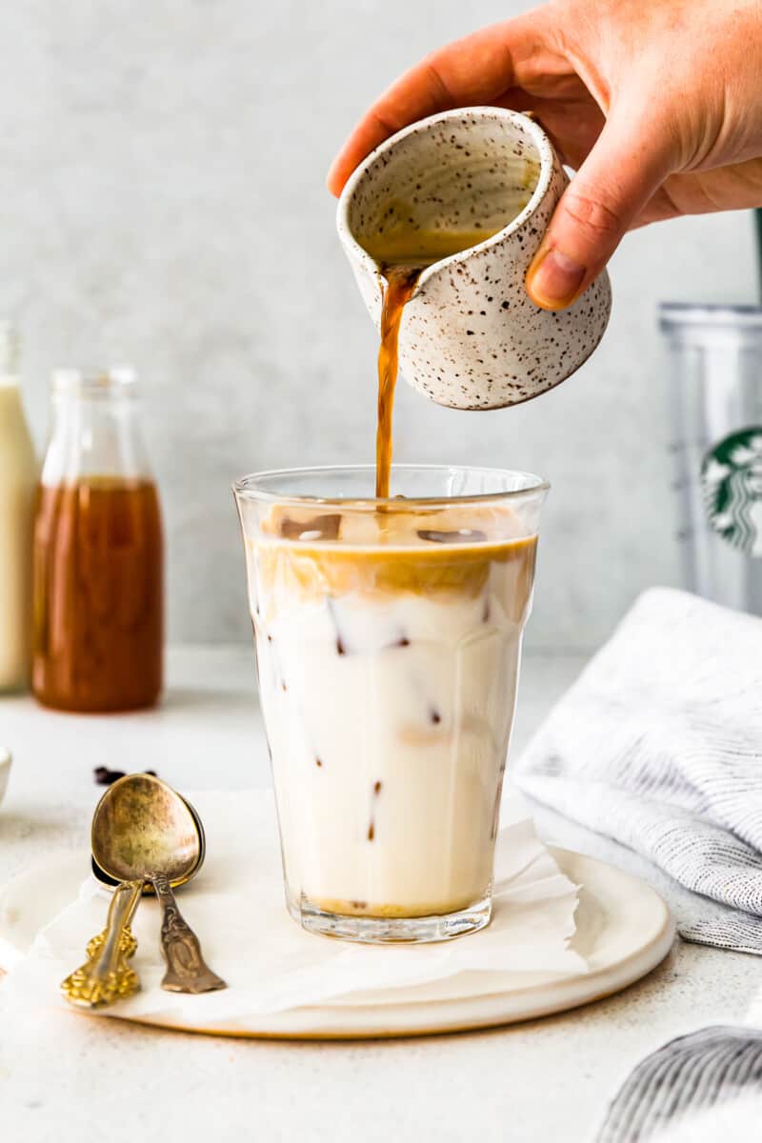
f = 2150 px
how far away is the speckled ceramic pitcher from the camera in this shot
A rough figure will do. Write numbers in words.
fifty-nine centimetres
Distance between the glass milk bottle @ (x=97, y=550) and the speckled ceramic pitcher @ (x=483, y=279) please
A rough figure will do. Write numbers in words.
thirty-six centimetres
What depth would a depth sensor at the camera report for the tall glass tumbler @ (x=389, y=685)? A rough figure will do. Write numbers in words.
fifty-seven centimetres
So which is further, the glass milk bottle @ (x=97, y=550) or point (x=474, y=613)?
the glass milk bottle @ (x=97, y=550)
quick q: the vintage gold spoon @ (x=142, y=858) under 20 centimetres from the cam?
nope
How much is the distance from the vintage gold spoon @ (x=142, y=858) to the tall glass tumbler @ (x=389, y=685)? A rough figure will do. Write numbers in words.
ten centimetres
Estimate depth: point (x=761, y=404). A rough figure will do. Write numbers in words.
ninety-five centimetres
